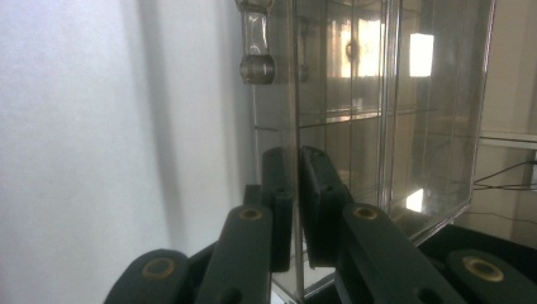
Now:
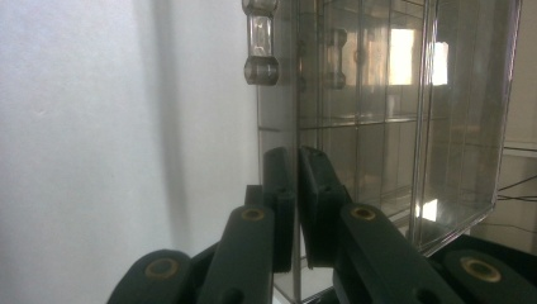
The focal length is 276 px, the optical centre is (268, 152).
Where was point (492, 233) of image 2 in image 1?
[474, 222]
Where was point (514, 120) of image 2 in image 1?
[496, 111]
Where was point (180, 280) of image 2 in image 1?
on the gripper
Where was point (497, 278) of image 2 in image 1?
on the gripper
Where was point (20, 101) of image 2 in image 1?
out of view
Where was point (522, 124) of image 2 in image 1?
[503, 115]
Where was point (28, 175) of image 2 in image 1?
out of view
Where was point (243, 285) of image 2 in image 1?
on the gripper
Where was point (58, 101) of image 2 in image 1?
out of view
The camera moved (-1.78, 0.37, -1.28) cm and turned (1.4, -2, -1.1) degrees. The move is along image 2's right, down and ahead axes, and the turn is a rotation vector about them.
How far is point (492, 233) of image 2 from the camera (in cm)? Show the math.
In image 1: (474, 222)
Lens distortion: small
Corrected for the turn = (474, 222) rotated by (-1.4, 2, 1.1) degrees = (489, 235)
Disparity in x = 489 - 492 = -3 px, too small to triangulate
Estimated depth ≈ 107.9 cm
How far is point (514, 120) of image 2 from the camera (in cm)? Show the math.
In image 1: (496, 111)
Lens distortion: small
Corrected for the turn = (496, 111) rotated by (-1.4, 2, 1.1) degrees = (513, 121)
Disparity in x = 513 - 514 = -1 px, too small to triangulate
Estimated depth ≈ 102.7 cm
